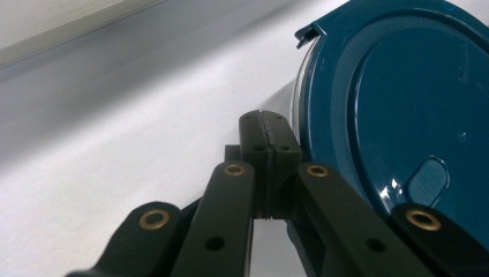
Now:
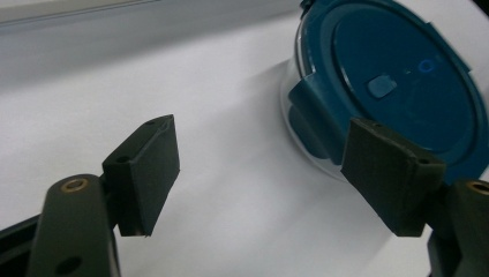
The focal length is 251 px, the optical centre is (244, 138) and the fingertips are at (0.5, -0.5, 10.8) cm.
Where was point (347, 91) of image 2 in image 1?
[379, 213]
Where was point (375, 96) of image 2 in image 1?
[421, 205]
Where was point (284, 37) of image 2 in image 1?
[280, 51]
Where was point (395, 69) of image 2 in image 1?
[446, 139]
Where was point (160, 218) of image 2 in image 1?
out of view
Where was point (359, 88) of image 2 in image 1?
[395, 201]
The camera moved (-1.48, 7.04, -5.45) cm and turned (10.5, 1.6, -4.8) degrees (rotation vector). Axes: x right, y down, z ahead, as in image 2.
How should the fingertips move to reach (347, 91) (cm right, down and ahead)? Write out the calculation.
In image 1: (379, 213)
Lens distortion: small
Without the rotation = (379, 213) rotated by (-10.5, -1.6, 4.8) degrees = (371, 277)
Disparity in y = 277 - 91 = 186 px
Pixels from centre = 277 - 138 = 139 px
Depth = (focal length × move down - pixels from centre × move ahead) / disparity = (251 × 7.04 - 139 × (-5.45)) / 186 = (1767.04 - (-757.55)) / 186 = 2524.59 / 186 = 13.6 cm
Right of the camera = (x - centre x) × depth / focal length = (347 - 244) × 13.6 / 251 = 5.6 cm
Down from the camera = (y - centre y) × depth / focal length = (91 - 138) × 13.6 / 251 = -2.5 cm
Offset = (right, down, depth) - fingertips = (5.6, -2.5, 13.6) - (0.5, -0.5, 10.8) = (5.1, -2.0, 2.8) cm
If I closed now, would that point be between the fingertips? no
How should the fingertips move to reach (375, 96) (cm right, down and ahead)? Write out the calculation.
In image 1: (421, 205)
Lens distortion: small
Without the rotation = (421, 205) rotated by (-10.5, -1.6, 4.8) degrees = (415, 271)
Disparity in y = 271 - 96 = 175 px
Pixels from centre = 271 - 138 = 133 px
Depth = (focal length × move down - pixels from centre × move ahead) / disparity = (251 × 7.04 - 133 × (-5.45)) / 175 = (1767.04 - (-724.85)) / 175 = 2491.89 / 175 = 14.2 cm
Right of the camera = (x - centre x) × depth / focal length = (375 - 244) × 14.2 / 251 = 7.4 cm
Down from the camera = (y - centre y) × depth / focal length = (96 - 138) × 14.2 / 251 = -2.4 cm
Offset = (right, down, depth) - fingertips = (7.4, -2.4, 14.2) - (0.5, -0.5, 10.8) = (6.9, -1.9, 3.4) cm
If I closed now, would that point be between the fingertips? no
